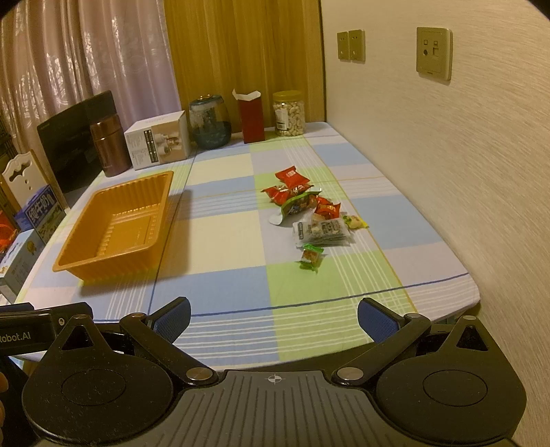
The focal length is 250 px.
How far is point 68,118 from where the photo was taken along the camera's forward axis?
0.72 m

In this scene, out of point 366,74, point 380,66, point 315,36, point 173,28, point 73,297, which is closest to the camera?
point 73,297

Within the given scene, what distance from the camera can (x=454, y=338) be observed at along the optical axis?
6.2 centimetres

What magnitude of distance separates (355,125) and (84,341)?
73.4cm

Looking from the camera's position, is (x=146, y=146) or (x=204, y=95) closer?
(x=146, y=146)

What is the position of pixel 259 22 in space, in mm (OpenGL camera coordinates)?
(-46, 689, -608)

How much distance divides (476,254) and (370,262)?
0.553 ft

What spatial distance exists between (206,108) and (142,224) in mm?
409

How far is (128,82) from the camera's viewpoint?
126.3 cm

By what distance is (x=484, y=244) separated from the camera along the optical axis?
271 millimetres

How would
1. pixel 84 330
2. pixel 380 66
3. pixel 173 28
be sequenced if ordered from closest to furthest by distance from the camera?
pixel 84 330, pixel 380 66, pixel 173 28

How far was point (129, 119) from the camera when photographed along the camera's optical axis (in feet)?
4.71

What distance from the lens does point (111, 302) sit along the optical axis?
33.4 centimetres

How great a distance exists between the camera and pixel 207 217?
1.575 feet

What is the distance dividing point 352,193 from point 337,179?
64mm

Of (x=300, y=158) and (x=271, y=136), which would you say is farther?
(x=271, y=136)

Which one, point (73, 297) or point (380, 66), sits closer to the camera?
point (73, 297)

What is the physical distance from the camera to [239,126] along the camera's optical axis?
836 millimetres

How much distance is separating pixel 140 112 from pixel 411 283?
1.81 m

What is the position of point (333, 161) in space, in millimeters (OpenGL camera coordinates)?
(149, 191, -609)

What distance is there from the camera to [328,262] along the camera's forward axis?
14.19 inches

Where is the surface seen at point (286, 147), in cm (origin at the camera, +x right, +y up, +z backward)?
(3.9, 25.8, -70.3)

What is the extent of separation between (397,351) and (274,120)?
35.20 inches
